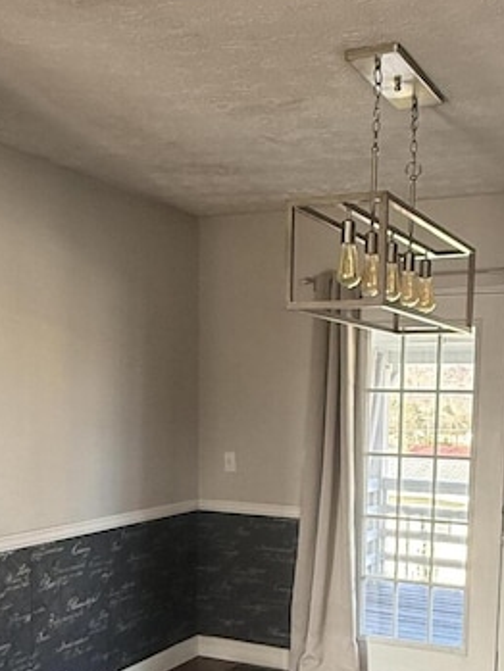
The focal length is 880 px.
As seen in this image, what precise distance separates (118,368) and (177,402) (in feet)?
1.87

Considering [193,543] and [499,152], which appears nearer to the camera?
[499,152]

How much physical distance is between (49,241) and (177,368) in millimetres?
1144

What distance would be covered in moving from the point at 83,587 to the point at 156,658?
81 cm

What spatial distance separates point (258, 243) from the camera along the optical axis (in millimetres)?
4962

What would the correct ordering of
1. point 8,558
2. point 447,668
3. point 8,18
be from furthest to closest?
point 447,668
point 8,558
point 8,18

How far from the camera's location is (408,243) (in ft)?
9.26

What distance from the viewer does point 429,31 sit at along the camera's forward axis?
251cm

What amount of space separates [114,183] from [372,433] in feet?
5.74

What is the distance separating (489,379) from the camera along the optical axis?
4.29m

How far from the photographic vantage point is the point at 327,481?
4.51m

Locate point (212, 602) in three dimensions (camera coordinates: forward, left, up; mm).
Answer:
(4918, 233, -1544)

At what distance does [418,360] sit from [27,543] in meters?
2.10

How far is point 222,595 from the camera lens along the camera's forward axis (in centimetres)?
489

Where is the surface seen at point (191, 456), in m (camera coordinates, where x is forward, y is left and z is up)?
(4.99, 0.34, -0.70)

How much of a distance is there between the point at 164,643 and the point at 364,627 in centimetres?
111

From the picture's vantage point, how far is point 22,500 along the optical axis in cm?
374

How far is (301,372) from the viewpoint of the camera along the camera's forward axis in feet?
15.7

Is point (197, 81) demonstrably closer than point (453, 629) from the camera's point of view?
Yes

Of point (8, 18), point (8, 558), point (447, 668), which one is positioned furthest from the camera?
point (447, 668)

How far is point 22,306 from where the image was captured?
3829 mm

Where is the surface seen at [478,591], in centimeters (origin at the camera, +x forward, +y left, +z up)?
(423, -114, -128)

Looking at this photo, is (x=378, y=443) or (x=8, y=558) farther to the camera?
(x=378, y=443)
